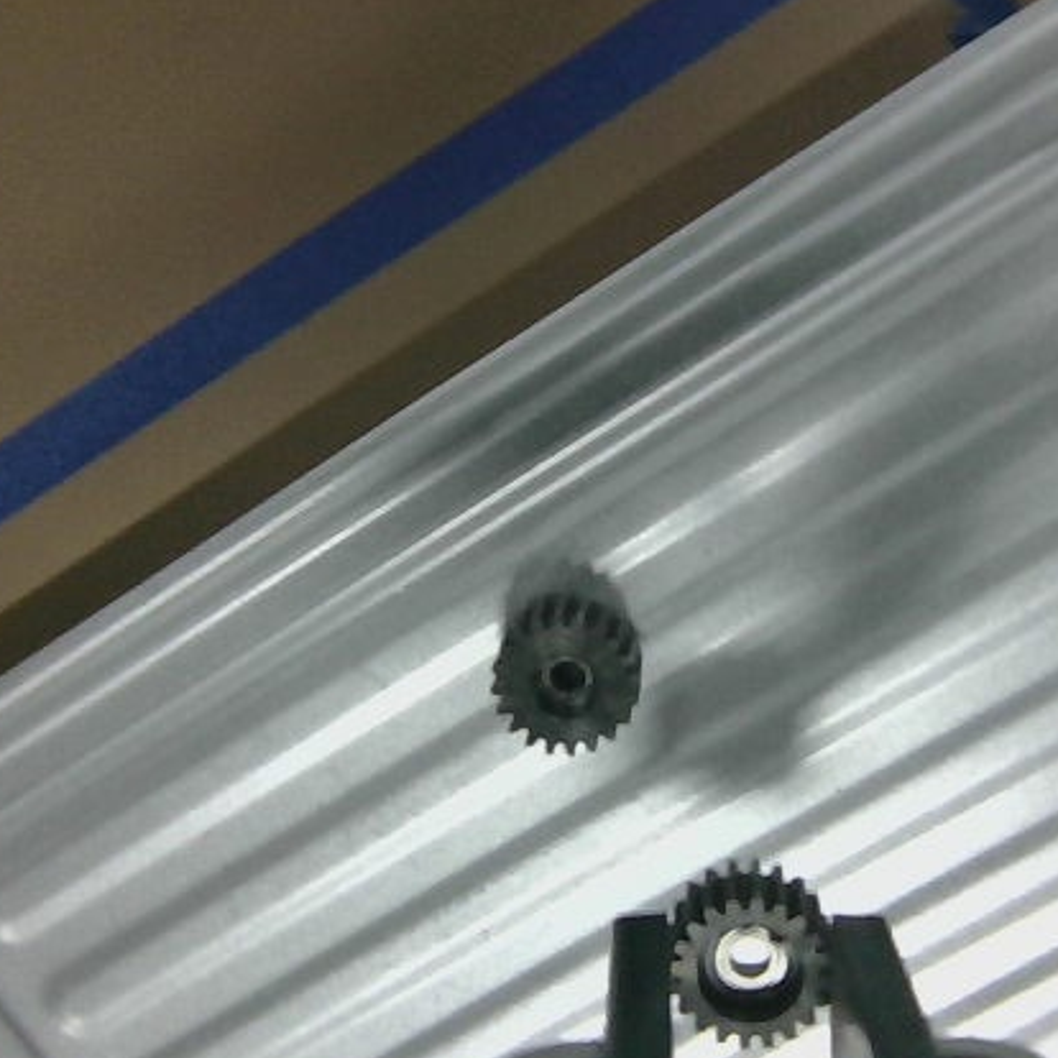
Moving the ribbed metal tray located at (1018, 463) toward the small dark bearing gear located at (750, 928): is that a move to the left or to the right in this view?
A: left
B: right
A
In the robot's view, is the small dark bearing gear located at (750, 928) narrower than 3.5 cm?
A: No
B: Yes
B
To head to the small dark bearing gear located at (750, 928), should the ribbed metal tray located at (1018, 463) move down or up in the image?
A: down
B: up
A
